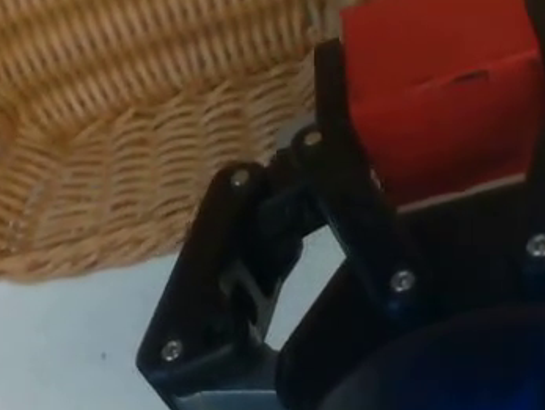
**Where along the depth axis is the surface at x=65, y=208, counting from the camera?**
38.4 cm

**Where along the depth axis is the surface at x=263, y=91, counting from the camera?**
37.6 cm

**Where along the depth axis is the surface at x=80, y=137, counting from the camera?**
40.1 cm

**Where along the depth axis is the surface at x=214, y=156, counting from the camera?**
37.2 cm

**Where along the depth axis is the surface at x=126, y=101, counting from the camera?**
38.9 cm

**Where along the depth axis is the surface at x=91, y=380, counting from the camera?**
51.0 cm

